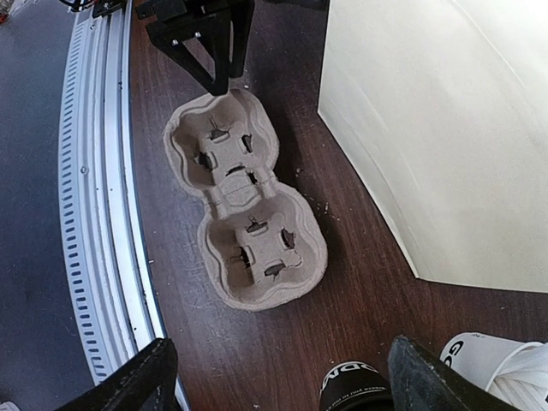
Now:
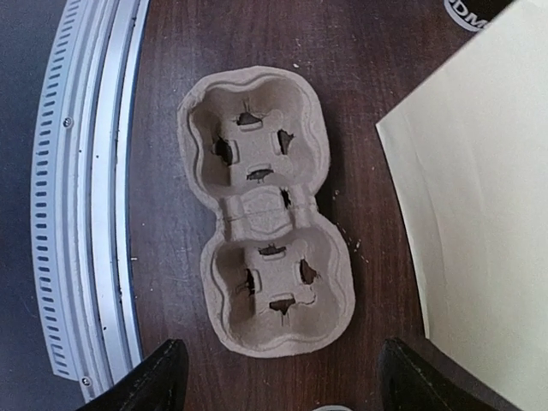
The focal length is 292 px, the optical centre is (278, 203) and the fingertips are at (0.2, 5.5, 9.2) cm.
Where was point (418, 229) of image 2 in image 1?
[370, 179]
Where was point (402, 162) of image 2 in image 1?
[340, 131]
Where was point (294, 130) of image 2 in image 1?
[250, 130]
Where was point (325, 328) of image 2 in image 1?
[309, 274]
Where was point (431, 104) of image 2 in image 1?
[332, 74]
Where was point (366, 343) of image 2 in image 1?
[360, 293]
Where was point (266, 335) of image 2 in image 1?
[262, 292]
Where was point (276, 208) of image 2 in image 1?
[245, 185]
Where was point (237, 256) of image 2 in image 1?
[229, 236]
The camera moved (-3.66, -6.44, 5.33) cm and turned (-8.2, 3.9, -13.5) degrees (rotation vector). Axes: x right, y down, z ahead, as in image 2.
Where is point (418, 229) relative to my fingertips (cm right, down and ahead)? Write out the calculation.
Same point in image 1: (370, 179)
Lens distortion: large, but it mostly cancels out here
With the camera's turn undone = (370, 179) rotated by (8.2, -3.9, 13.5) degrees = (358, 157)
Shift in y = 157 - 229 = -72 px
Pixels from centre = 157 - 203 = -46 px
Depth = (focal length * move down - pixels from centre * move ahead) / shift = (292 * (-6.44) - (-46) * 5.33) / (-72) = (-1880.48 - (-245.18)) / (-72) = -1635.3 / (-72) = 22.7 cm
Right of the camera ≈ 11.8 cm
Down from the camera ≈ 2.2 cm
Offset = (right, down, depth) - fingertips = (11.8, 2.2, 22.7) - (0.2, 5.5, 9.2) = (11.6, -3.3, 13.5) cm
If I closed now, would that point be between the fingertips? no
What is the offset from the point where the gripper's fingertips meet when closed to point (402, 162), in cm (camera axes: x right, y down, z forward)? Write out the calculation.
Same point in image 1: (340, 131)
Lens distortion: small
With the camera's turn undone = (340, 131) rotated by (8.2, -3.9, 13.5) degrees = (342, 101)
Shift in y = 101 - 162 = -61 px
Pixels from centre = 101 - 203 = -102 px
Depth = (focal length * move down - pixels from centre * move ahead) / shift = (292 * (-6.44) - (-102) * 5.33) / (-61) = (-1880.48 - (-543.66)) / (-61) = -1336.82 / (-61) = 21.9 cm
Right of the camera ≈ 10.0 cm
Down from the camera ≈ -3.3 cm
Offset = (right, down, depth) - fingertips = (10.0, -3.3, 21.9) - (0.2, 5.5, 9.2) = (9.8, -8.8, 12.7) cm
If I closed now, would that point be between the fingertips? no
